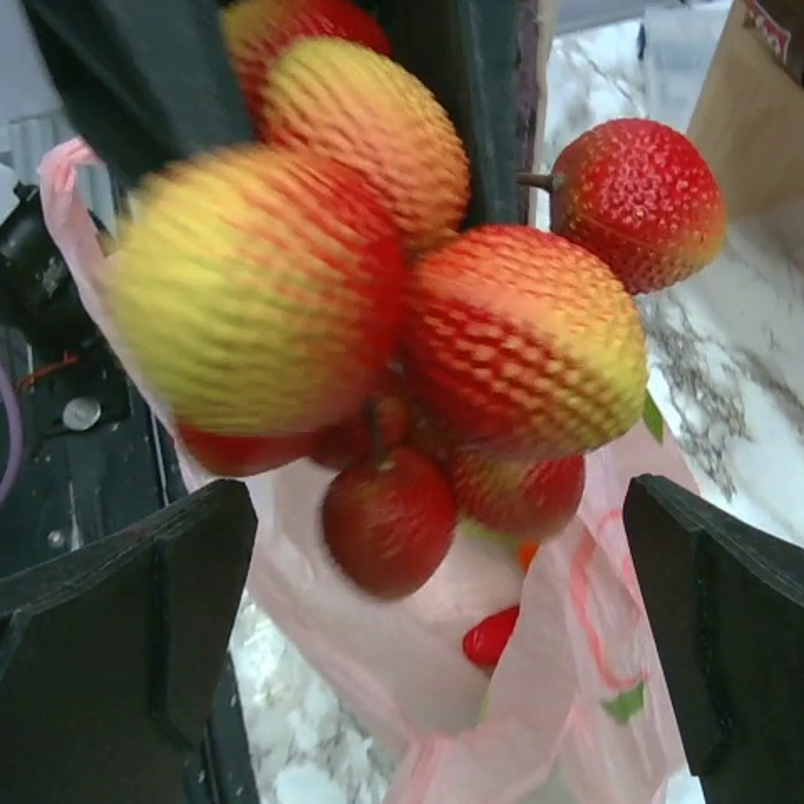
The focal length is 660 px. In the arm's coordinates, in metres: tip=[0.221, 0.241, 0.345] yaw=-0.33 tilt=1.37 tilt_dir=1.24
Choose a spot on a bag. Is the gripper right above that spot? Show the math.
Bag: at (412, 672)
Where the gripper would land: (439, 492)
Error right in the picture ≈ -0.026 m
Error up in the picture ≈ -0.001 m
Picture right, in the arm's axes = (cos(yaw), sin(yaw)) = (cos(-0.33), sin(-0.33)) = (0.946, -0.324)
Picture up, in the arm's axes = (-sin(yaw), cos(yaw)) = (0.324, 0.946)
Move = error right * picture right + error up * picture up = -0.026 * (0.946, -0.324) + (-0.001) * (0.324, 0.946) = (-0.025, 0.007) m
New position = tip + move = (0.221, 0.241) + (-0.025, 0.007) = (0.196, 0.248) m
Length of the move = sqrt((-0.025)^2 + 0.007^2) = 0.026 m
Lined up (within 0.02 m)? 0.026 >= 0.02, so no
